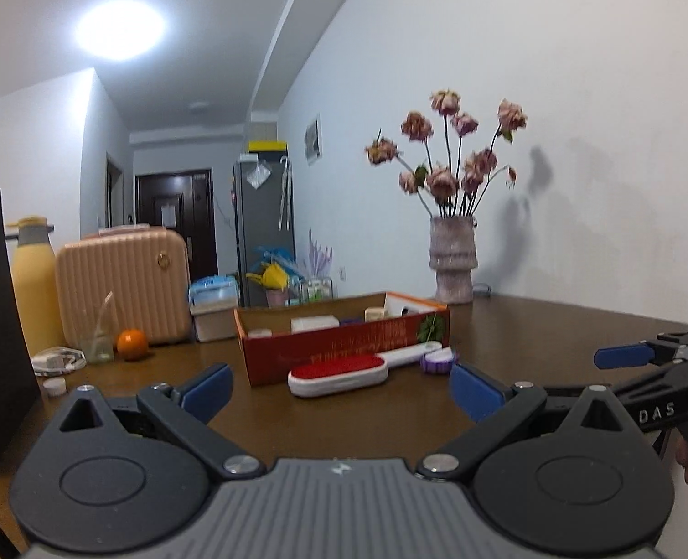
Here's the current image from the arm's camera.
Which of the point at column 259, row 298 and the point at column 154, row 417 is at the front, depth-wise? The point at column 154, row 417 is closer to the camera.
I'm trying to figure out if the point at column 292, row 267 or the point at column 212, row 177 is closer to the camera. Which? The nearer one is the point at column 292, row 267.
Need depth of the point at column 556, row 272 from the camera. About 0.78 m.
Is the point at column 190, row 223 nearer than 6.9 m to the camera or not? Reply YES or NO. YES
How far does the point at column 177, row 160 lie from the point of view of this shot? Roughly 4.24 m.
